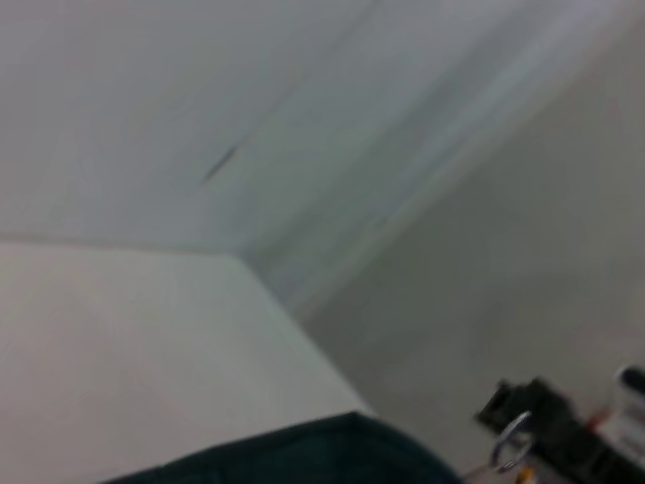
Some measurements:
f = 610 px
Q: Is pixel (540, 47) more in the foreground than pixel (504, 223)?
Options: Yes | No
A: Yes
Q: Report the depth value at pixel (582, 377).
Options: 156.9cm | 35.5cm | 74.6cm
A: 156.9cm
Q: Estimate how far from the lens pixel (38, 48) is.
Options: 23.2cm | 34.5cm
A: 34.5cm
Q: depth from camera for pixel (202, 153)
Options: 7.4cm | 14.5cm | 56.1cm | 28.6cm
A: 56.1cm
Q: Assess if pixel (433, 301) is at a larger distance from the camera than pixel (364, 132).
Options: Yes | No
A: Yes
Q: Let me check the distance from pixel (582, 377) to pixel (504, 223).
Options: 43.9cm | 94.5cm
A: 43.9cm
